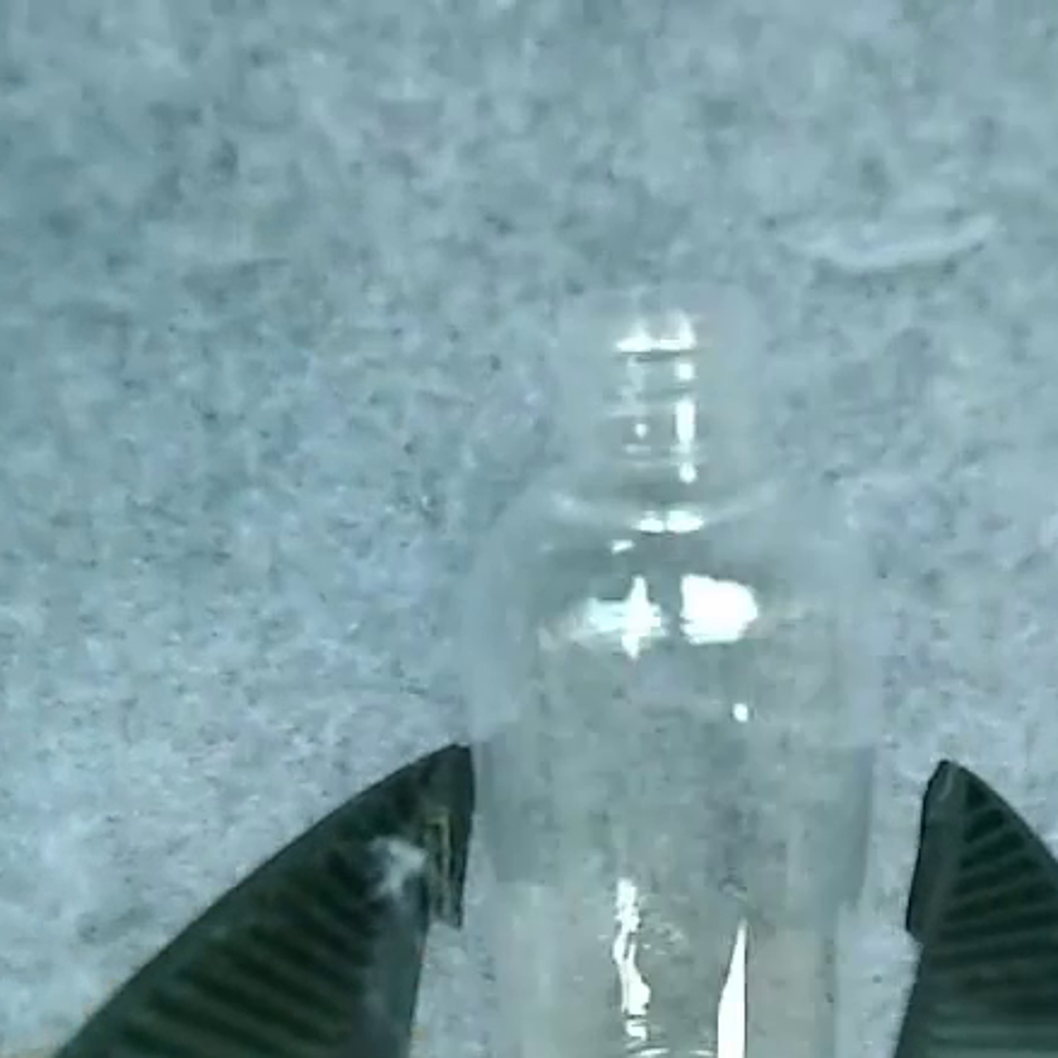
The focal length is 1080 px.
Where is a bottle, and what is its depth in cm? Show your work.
Position in the image: (671, 692)
Edges: (471, 723), (873, 723)
Span in the image = 873 - 471 = 402 px
Real span: about 4.7 cm
Depth = focal length * real span / span in the image = 1080 * 4.7 / 402 = 12.6 cm
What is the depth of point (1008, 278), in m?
0.111
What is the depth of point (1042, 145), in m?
0.106
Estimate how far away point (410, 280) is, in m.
0.114
